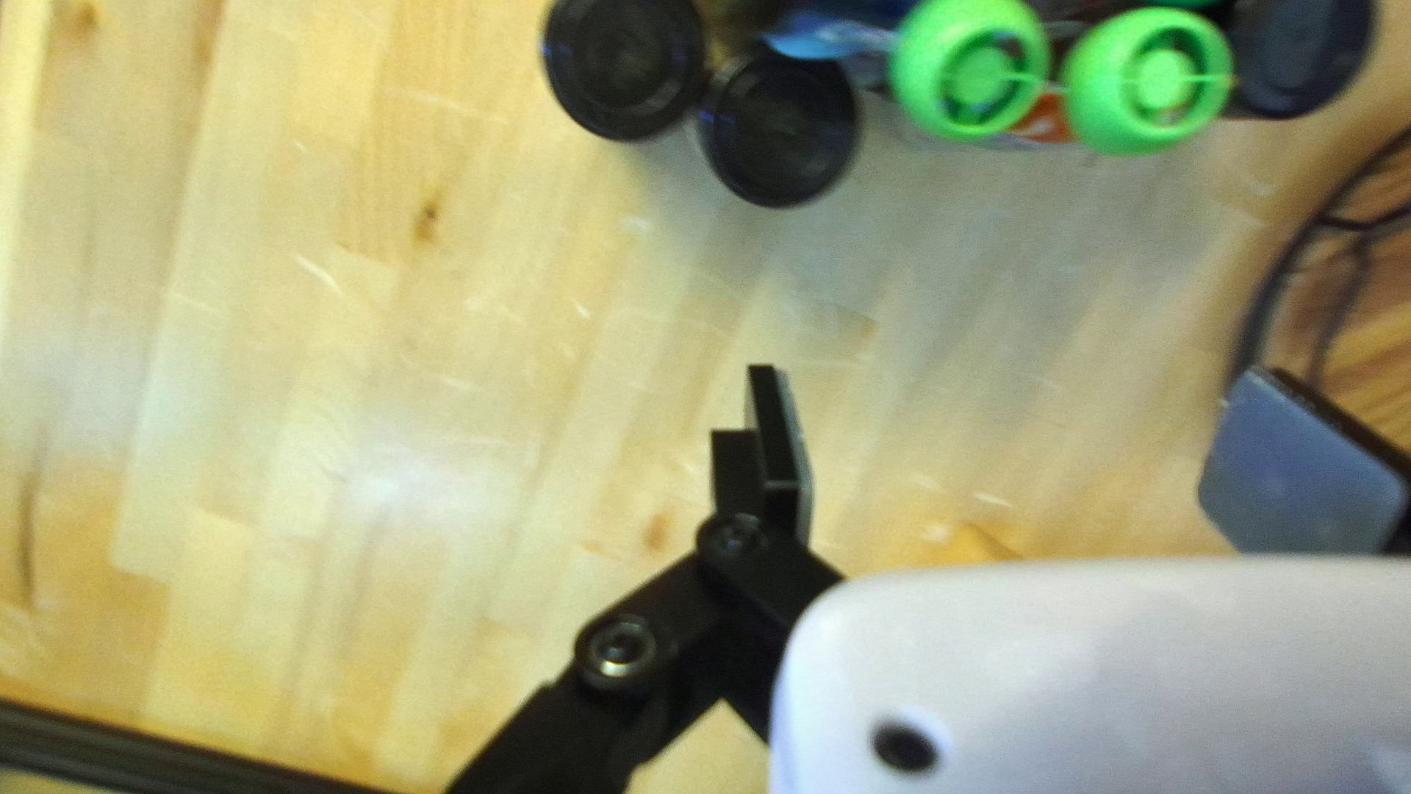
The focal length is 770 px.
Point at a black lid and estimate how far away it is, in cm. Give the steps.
Pixel: (625, 45)
Opposite edges: (546, 69), (703, 69)
Span in the image = 703 - 546 = 157 px
Actual span ≈ 4.1 cm
Depth = focal length × actual span / span in the image = 770 × 4.1 / 157 = 20.1 cm
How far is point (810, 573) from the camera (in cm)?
10.6
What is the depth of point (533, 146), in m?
0.313
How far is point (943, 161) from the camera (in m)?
0.326
